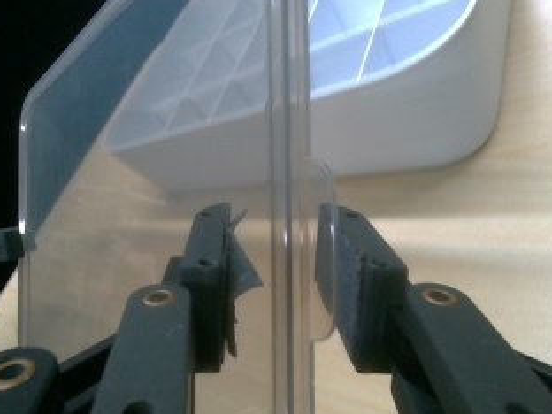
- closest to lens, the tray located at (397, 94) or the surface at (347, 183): The tray located at (397, 94).
